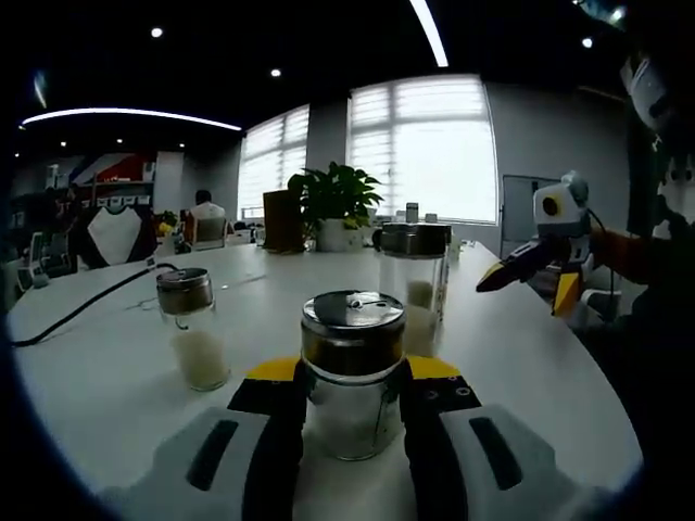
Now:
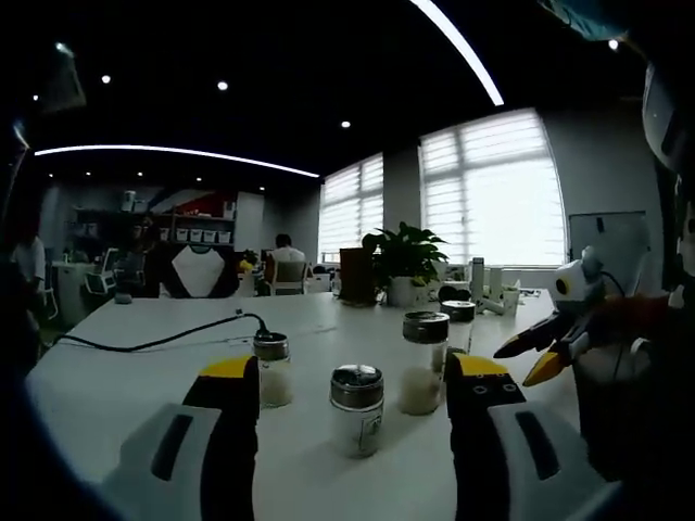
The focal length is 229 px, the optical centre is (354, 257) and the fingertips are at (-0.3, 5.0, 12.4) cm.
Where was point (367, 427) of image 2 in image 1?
[388, 406]
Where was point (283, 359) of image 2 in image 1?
[205, 309]
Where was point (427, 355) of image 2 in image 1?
[423, 276]
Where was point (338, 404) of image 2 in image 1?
[320, 370]
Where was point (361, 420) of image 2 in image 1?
[378, 398]
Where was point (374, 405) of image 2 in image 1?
[391, 366]
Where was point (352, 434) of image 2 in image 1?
[355, 425]
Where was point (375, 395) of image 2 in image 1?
[393, 346]
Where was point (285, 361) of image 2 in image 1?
[208, 312]
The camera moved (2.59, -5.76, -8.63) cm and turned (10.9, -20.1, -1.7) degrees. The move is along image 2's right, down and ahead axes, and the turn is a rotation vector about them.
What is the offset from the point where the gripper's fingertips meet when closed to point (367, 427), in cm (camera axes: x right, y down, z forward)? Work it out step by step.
Same point in image 1: (388, 406)
Lens distortion: significant, but it mostly cancels in the depth
With the camera's turn undone = (388, 406) rotated by (-10.9, 20.1, 1.7) degrees = (487, 509)
Disparity in x = 487 - 367 = 120 px
Pixels from centre = 487 - 354 = 133 px
Depth = (focal length · move right - pixels from centre · move ahead) / disparity = (229 · 2.59 - 133 · (-8.63)) / 120 = (593.11 - (-1147.79)) / 120 = 1740.9 / 120 = 14.5 cm
Right of the camera ≈ 1.0 cm
Down from the camera ≈ 13.5 cm
Offset = (right, down, depth) - fingertips = (1.0, 13.5, 14.5) - (-0.3, 5.0, 12.4) = (1.3, 8.5, 2.1) cm
If I closed now, would that point be between the fingertips? no
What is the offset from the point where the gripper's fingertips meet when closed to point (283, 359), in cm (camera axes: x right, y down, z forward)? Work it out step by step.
Same point in image 1: (205, 309)
Lens distortion: too large to triangulate
Depth by eye ≈ 23.4 cm
Right of the camera ≈ -8.2 cm
Down from the camera ≈ 11.7 cm
Offset = (right, down, depth) - fingertips = (-8.2, 11.7, 23.4) - (-0.3, 5.0, 12.4) = (-7.9, 6.7, 11.0) cm
If I closed now, would that point be between the fingertips? no
